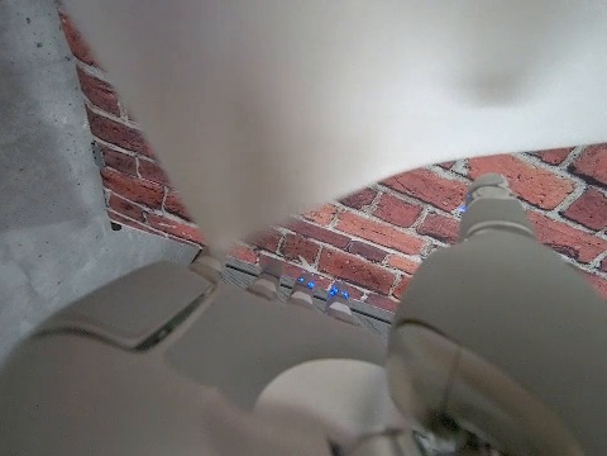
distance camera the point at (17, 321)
66 centimetres.
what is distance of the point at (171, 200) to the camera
Depth: 67 centimetres.
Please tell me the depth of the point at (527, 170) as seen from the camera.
42 centimetres from the camera.
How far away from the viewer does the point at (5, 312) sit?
Roughly 63 centimetres.
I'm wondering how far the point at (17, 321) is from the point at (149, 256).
I get 47 centimetres.
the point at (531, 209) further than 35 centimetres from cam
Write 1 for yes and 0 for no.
1
